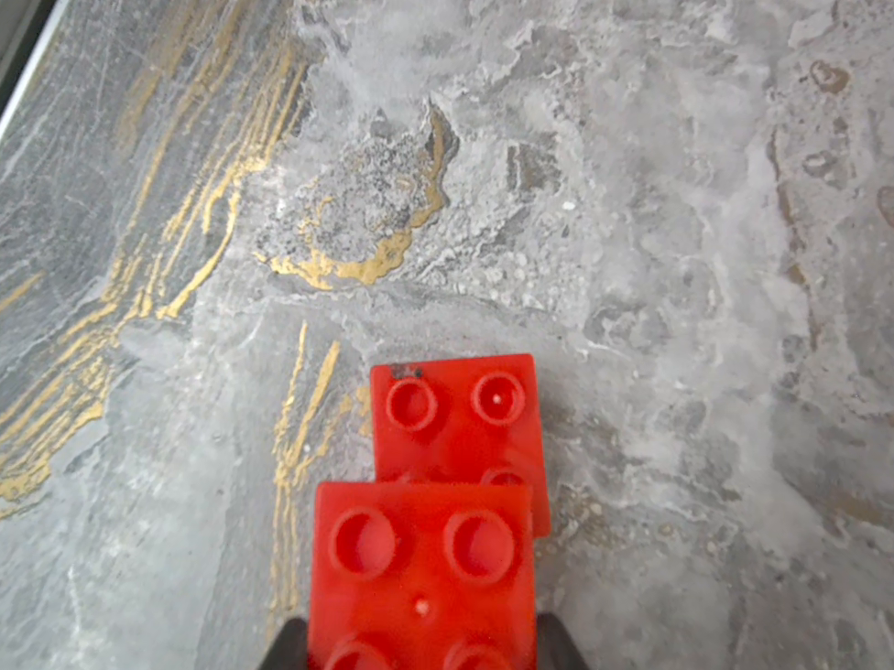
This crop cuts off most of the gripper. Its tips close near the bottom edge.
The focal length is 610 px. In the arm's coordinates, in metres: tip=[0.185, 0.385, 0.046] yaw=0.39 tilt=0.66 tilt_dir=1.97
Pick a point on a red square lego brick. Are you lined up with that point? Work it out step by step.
Red square lego brick: pixel (417, 569)
Spot straight below the gripper: (430, 654)
Error right in the picture ≈ -0.002 m
Error up in the picture ≈ 0.015 m
Picture right, in the arm's axes = (cos(yaw), sin(yaw)) = (cos(0.39), sin(0.39)) = (0.925, 0.380)
Picture up, in the arm's axes = (-sin(yaw), cos(yaw)) = (-0.380, 0.925)
Move = error right × picture right + error up × picture up = -0.002 × (0.925, 0.380) + 0.015 × (-0.380, 0.925) = (-0.008, 0.013) m
Goal = tip + move = (0.185, 0.385) + (-0.008, 0.013) = (0.177, 0.398) m
Length of the move = √((-0.008)² + 0.013²) = 0.015 m
Lined up (within 0.02 m)? 0.015 < 0.02, so yes
